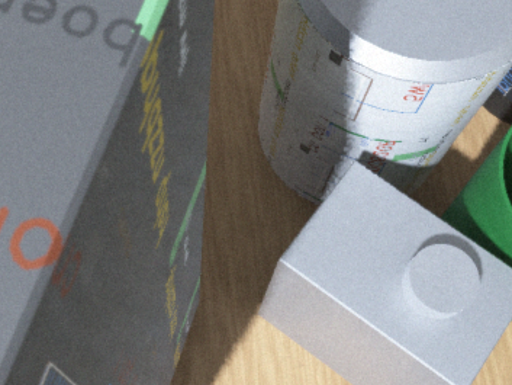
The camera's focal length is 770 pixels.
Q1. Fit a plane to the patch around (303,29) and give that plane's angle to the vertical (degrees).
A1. 0 deg

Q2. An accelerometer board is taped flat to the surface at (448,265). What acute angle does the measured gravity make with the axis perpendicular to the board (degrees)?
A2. 0 deg

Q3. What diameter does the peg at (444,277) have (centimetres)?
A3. 2.0 centimeters

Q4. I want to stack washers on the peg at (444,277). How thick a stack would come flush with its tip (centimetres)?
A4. 0.8 centimeters

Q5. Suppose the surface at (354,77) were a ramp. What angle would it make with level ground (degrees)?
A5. 90 deg

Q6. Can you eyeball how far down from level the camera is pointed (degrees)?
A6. 68 deg

